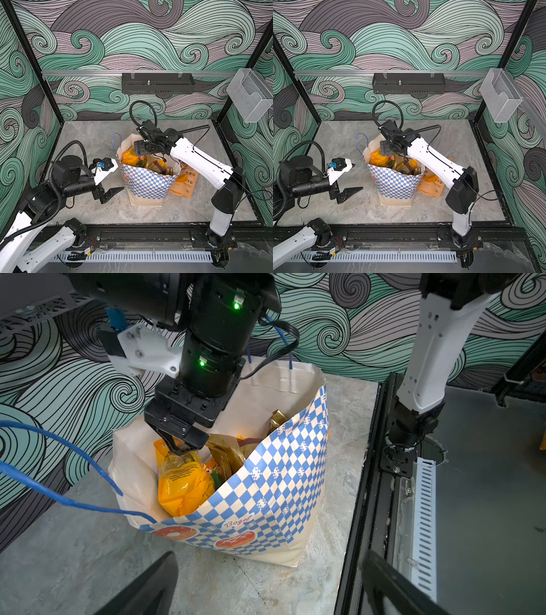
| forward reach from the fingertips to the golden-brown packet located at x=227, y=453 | 23.0 cm |
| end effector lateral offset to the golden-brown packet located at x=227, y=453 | 6.6 cm to the left |
